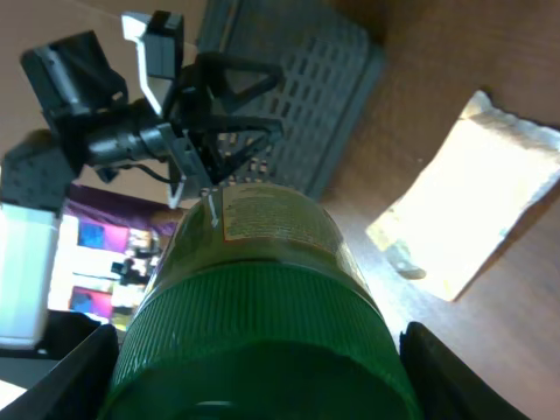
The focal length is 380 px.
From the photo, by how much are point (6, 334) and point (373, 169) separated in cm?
55.4

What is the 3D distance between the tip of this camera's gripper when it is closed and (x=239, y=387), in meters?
0.027

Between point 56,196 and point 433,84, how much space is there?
1.663 feet

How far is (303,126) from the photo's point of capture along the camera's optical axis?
675 millimetres

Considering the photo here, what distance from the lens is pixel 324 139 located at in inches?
27.56

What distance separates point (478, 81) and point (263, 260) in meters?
0.501

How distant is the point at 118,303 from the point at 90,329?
2.086 m

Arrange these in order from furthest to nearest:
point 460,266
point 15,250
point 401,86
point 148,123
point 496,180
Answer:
point 401,86, point 460,266, point 496,180, point 15,250, point 148,123

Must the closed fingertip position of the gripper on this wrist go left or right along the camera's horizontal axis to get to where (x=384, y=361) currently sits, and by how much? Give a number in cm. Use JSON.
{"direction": "right", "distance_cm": 2.7}

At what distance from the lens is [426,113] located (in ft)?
1.809

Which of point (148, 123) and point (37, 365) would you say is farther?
point (37, 365)

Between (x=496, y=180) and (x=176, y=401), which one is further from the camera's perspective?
(x=496, y=180)

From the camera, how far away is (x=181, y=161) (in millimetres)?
334

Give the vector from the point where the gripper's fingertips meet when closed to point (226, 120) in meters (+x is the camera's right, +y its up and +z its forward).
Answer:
(-0.037, 0.109, 0.217)

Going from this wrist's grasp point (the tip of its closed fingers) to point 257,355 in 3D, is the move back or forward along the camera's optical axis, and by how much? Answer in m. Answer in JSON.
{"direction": "back", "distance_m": 0.028}

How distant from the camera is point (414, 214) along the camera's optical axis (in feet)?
1.684

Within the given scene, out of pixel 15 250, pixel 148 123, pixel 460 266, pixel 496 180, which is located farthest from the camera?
pixel 460 266

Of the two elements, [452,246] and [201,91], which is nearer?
[201,91]

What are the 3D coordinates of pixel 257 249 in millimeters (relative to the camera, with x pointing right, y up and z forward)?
(-5, -9, 87)

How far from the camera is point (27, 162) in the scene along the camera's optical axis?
1.106 feet

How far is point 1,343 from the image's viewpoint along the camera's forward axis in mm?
406

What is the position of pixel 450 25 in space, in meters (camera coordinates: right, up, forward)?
(0.238, 0.259, 0.542)

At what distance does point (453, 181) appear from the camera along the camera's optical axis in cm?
46.2

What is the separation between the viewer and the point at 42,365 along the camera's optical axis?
418mm

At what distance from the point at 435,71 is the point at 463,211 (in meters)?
0.225

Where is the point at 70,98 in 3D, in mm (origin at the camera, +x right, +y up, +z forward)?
(-194, 103, 335)

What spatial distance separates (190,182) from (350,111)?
416mm
